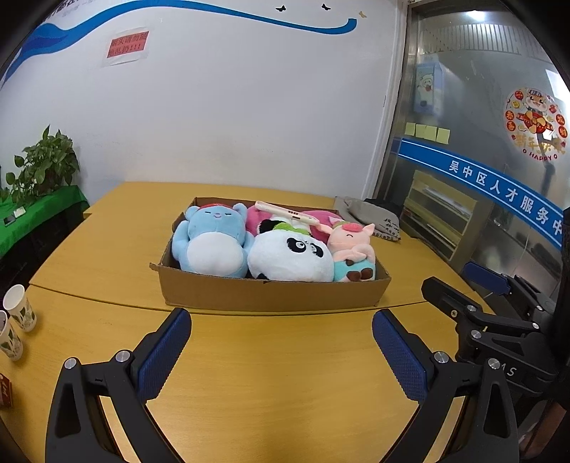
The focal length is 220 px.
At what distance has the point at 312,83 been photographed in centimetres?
81.5

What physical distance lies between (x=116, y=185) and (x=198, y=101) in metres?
0.601

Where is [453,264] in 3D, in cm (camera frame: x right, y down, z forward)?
(72.1, 7.7, 70.7)

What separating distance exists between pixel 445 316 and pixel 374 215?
534mm

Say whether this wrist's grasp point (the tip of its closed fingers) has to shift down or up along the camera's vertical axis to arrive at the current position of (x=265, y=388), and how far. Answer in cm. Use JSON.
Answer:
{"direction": "down", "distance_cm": 16.4}

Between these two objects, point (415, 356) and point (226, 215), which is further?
point (226, 215)

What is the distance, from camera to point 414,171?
3.047 feet

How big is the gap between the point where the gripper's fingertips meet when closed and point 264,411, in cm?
20.8

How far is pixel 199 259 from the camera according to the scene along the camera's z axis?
1.151 feet

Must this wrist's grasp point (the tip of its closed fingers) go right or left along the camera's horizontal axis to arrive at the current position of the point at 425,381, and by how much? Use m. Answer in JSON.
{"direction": "right", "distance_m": 0.055}

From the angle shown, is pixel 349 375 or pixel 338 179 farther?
pixel 338 179

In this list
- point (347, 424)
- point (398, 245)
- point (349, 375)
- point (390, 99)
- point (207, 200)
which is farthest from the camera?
point (390, 99)

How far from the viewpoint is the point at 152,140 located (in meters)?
0.815

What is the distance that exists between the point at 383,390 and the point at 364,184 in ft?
3.617

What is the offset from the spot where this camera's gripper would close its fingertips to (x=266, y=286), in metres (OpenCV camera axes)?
(-0.024, 0.031, 0.215)

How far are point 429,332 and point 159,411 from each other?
21.09 inches

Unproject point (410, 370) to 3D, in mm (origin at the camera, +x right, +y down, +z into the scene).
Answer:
(53, 52, 68)

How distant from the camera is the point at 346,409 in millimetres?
238

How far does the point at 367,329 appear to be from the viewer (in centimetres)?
38.5

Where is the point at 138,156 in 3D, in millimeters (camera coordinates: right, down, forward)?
(-695, -435, 834)

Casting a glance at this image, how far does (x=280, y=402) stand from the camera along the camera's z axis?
0.794 feet

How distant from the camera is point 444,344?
35.5 cm

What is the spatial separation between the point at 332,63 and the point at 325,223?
0.866 metres

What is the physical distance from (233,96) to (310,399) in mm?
1067

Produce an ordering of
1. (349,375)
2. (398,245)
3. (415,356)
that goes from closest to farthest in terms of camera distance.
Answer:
(415,356), (349,375), (398,245)

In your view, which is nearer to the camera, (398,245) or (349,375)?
(349,375)

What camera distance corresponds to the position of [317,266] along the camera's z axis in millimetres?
362
